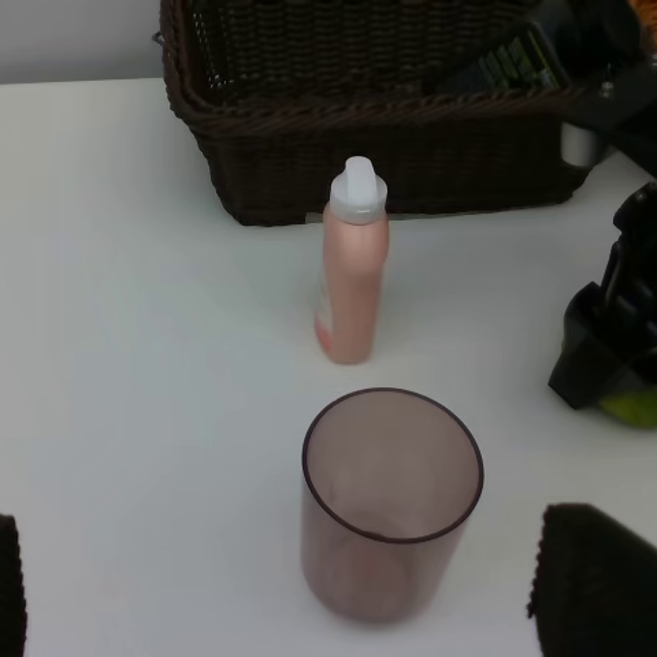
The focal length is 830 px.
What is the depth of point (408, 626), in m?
0.38
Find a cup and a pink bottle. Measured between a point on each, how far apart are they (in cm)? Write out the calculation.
Cup: at (392, 500), depth ~ 38.6 cm
Pink bottle: at (356, 274), depth ~ 41.9 cm
Difference across the image ~ 10.8 cm
Depth difference = 41.9 - 38.6 = 3.3 cm
Distance = sqrt(difference across the image**2 + depth difference**2) = sqrt(10.8**2 + 3.3**2) = 11.3 cm
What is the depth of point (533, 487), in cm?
42.1
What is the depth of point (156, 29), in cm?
65.3
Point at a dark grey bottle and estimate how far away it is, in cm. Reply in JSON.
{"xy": [501, 62], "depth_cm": 50.3}
